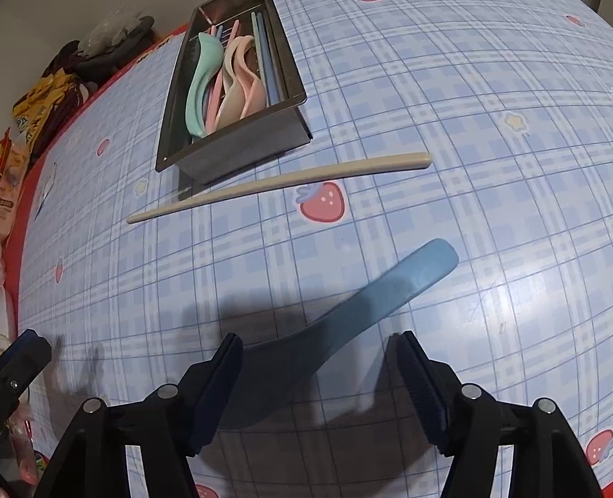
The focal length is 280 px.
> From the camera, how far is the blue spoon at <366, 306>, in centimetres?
about 12.5 centimetres
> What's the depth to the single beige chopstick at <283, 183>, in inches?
about 6.3 inches
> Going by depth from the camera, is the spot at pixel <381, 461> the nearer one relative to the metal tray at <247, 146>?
yes
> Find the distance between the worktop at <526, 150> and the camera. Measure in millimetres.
about 122 millimetres
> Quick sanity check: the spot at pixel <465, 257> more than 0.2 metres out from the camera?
no
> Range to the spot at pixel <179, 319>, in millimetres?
about 163 millimetres
